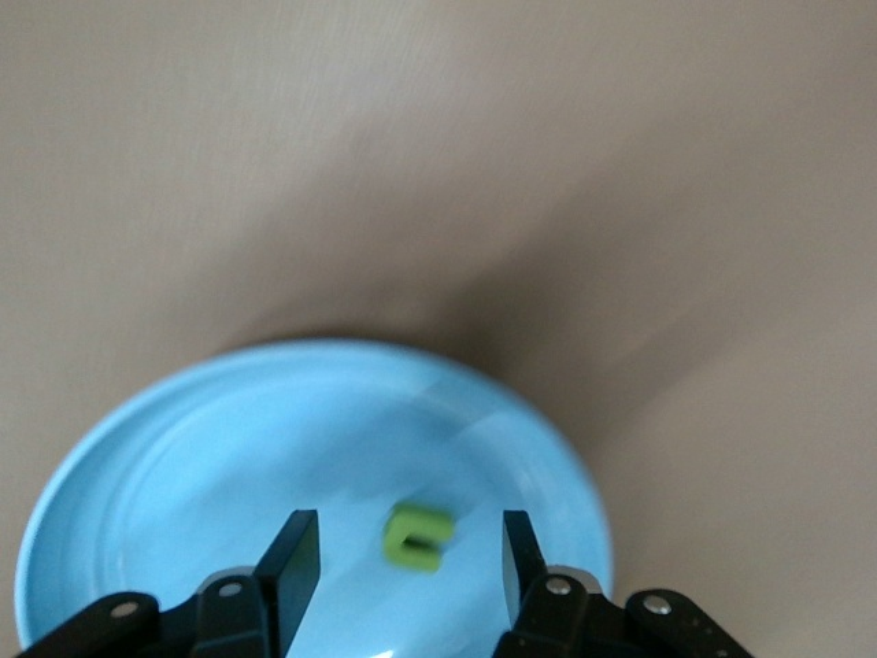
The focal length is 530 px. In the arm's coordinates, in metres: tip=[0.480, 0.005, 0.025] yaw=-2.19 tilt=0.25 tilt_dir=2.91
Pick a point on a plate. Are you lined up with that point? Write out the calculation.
Plate: at (165, 454)
Spot straight below the gripper: (405, 482)
Offset right in the picture ≈ -0.081 m
Offset up in the picture ≈ 0.019 m
Picture right, in the arm's axes = (cos(yaw), sin(yaw)) = (cos(-2.19), sin(-2.19)) = (-0.580, -0.814)
Picture up, in the arm's axes = (-sin(yaw), cos(yaw)) = (0.814, -0.580)
Move = offset right * picture right + offset up * picture up = -0.081 * (-0.580, -0.814) + 0.019 * (0.814, -0.580) = (0.062, 0.055) m
Goal = tip + move = (0.480, 0.005) + (0.062, 0.055) = (0.542, 0.060) m
Distance to move = sqrt(0.062^2 + 0.055^2) = 0.083 m
Lined up (within 0.02 m)? 0.083 >= 0.02, so no
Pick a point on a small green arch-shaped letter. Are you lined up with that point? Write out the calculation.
Small green arch-shaped letter: at (414, 535)
Spot straight below the gripper: (405, 482)
Offset right in the picture ≈ 0.001 m
Offset up in the picture ≈ -0.021 m
Picture right, in the arm's axes = (cos(yaw), sin(yaw)) = (cos(-2.19), sin(-2.19)) = (-0.580, -0.814)
Picture up, in the arm's axes = (-sin(yaw), cos(yaw)) = (0.814, -0.580)
Move = offset right * picture right + offset up * picture up = 0.001 * (-0.580, -0.814) + (-0.021) * (0.814, -0.580) = (-0.018, 0.011) m
Goal = tip + move = (0.480, 0.005) + (-0.018, 0.011) = (0.462, 0.016) m
Distance to move = sqrt((-0.018)^2 + 0.011^2) = 0.021 m
Lined up (within 0.02 m)? 0.021 >= 0.02, so no
